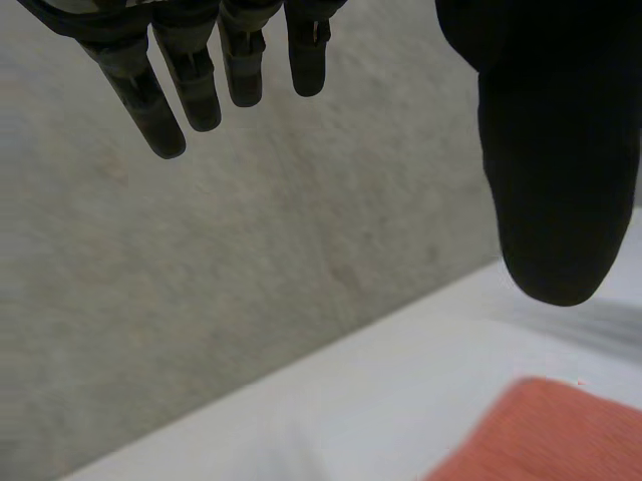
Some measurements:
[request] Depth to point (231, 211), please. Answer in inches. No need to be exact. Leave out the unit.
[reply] 25
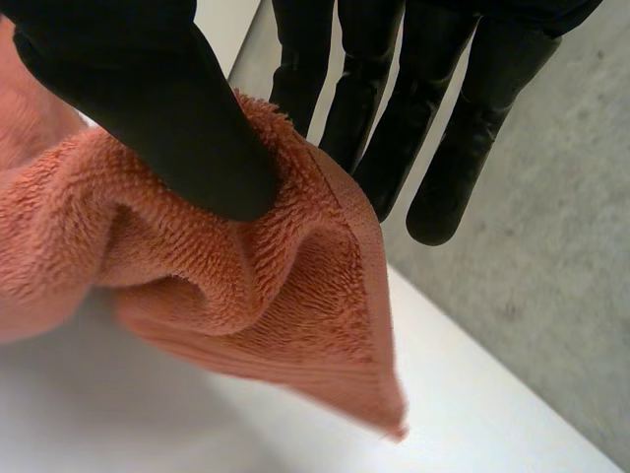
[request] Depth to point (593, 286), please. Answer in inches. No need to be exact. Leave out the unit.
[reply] 21
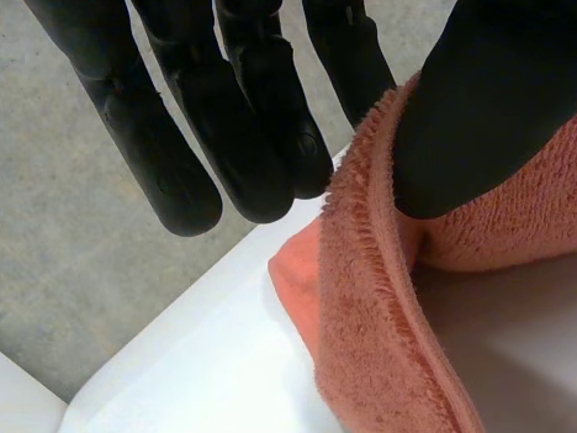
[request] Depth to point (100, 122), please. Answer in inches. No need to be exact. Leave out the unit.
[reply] 24
